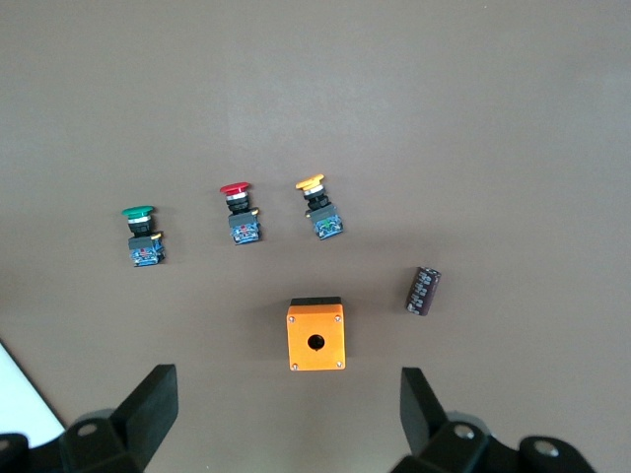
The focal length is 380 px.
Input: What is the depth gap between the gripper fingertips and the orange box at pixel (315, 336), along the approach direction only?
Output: ~32.6 centimeters
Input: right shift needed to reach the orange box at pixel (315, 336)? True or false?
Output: True
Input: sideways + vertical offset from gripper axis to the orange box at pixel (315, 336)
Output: Right: 1.1 centimeters, then down: 10.8 centimeters
